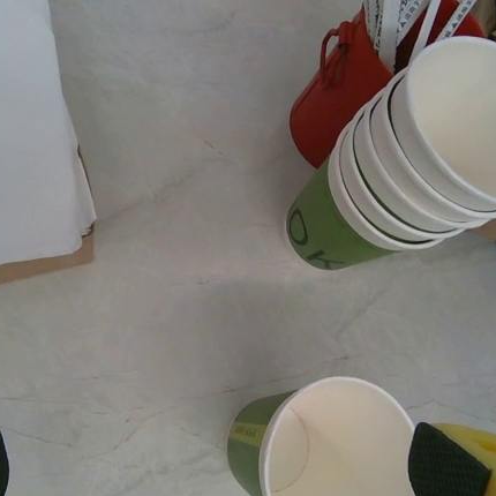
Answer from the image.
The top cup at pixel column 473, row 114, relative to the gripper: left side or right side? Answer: right
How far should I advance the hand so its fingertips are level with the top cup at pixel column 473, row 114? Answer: 18.2 centimetres
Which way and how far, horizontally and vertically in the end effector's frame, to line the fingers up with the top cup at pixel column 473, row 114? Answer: right: 14.1 centimetres, up: 4.6 centimetres
